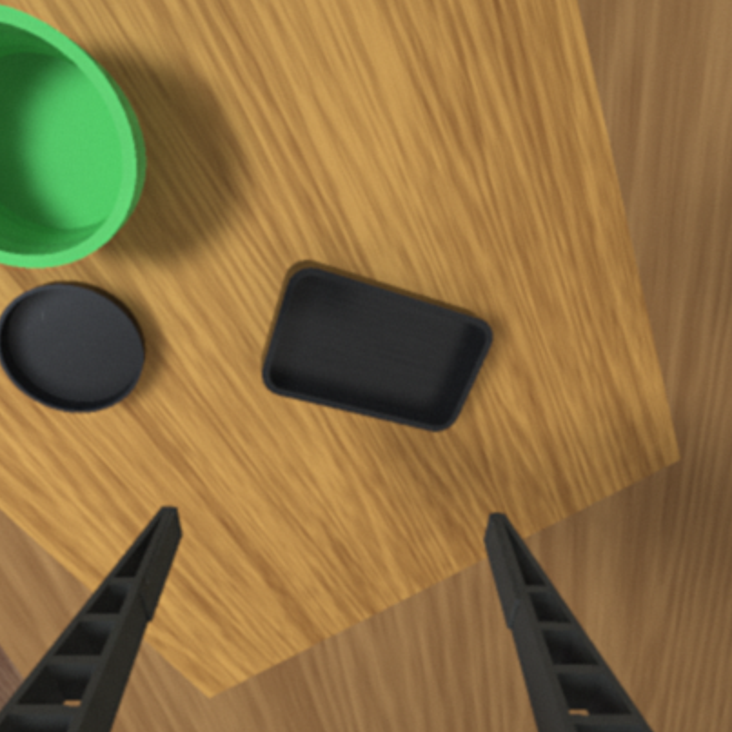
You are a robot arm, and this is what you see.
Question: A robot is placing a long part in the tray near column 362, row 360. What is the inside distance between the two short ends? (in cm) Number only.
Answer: 9

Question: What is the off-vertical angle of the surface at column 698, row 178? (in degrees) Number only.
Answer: 90

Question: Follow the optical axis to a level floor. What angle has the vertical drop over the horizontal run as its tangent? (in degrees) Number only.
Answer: 65

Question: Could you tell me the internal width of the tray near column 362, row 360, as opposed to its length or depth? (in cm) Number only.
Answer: 5

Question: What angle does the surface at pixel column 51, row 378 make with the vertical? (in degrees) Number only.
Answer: 90

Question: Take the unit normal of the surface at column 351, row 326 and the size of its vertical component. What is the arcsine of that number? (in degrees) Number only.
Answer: 90

